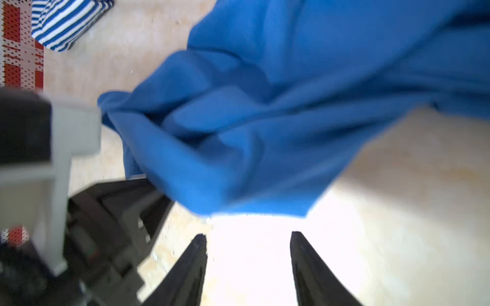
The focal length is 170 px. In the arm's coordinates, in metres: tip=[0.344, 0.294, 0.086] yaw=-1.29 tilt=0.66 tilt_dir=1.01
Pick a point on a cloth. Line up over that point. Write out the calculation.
Cloth: at (62, 18)
Going straight down, the gripper lands at: (281, 208)
Error right in the image ~ -0.317 m
Error up in the image ~ 0.234 m
Image right, in the arm's axes = (cos(yaw), sin(yaw)) = (cos(-1.29), sin(-1.29)) = (0.277, -0.961)
Image up, in the arm's axes = (-sin(yaw), cos(yaw)) = (0.961, 0.277)
Move = error right * image right + error up * image up = -0.317 * (0.277, -0.961) + 0.234 * (0.961, 0.277) = (0.137, 0.369) m
New position = tip + move = (0.344, 0.294) + (0.137, 0.369) = (0.481, 0.663) m
Distance to move = sqrt(0.137**2 + 0.369**2) = 0.394 m
Already lined up (within 0.02 m)? 0.394 >= 0.02, so no
